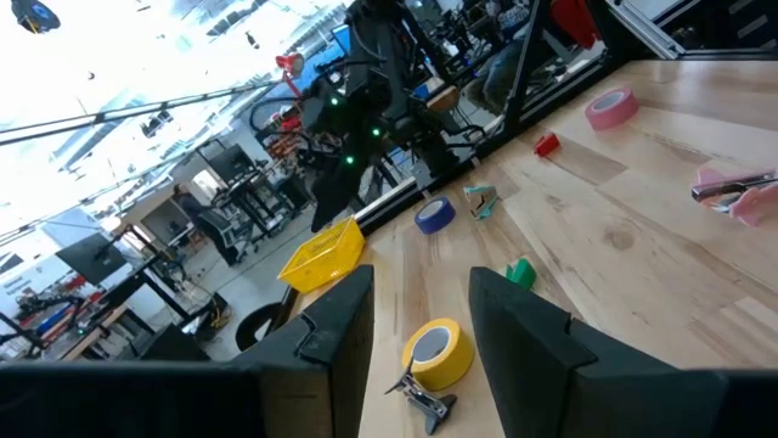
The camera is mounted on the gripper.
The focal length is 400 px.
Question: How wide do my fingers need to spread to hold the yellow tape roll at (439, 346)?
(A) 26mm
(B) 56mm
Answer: (B) 56mm

